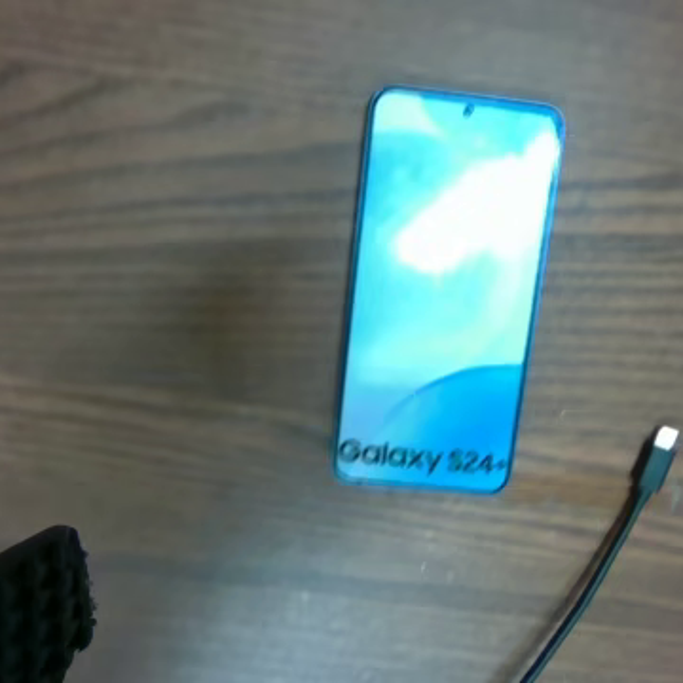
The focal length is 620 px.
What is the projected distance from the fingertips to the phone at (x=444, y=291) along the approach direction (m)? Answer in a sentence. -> The fingertips would draw level with the phone at (x=444, y=291) after a forward move of 0.159 m.
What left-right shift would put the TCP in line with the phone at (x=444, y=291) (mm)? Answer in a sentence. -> Relative to the jaws, the side-to-side position of the phone at (x=444, y=291) is 24 mm right.
